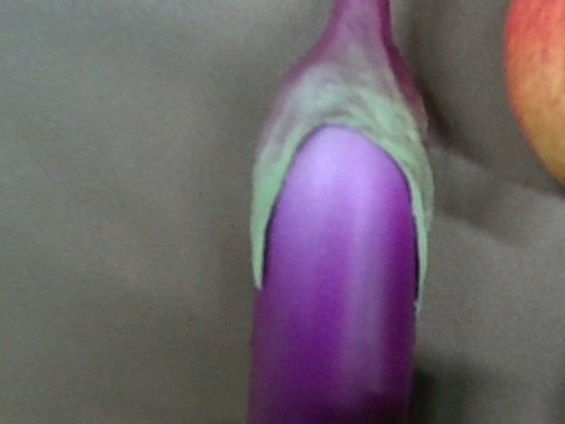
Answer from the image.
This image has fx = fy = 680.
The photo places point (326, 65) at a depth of 12.5 cm.
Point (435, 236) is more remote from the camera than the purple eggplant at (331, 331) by 3.2 cm.
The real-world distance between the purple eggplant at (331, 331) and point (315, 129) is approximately 3.7 cm.
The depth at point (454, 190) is 15.5 cm.
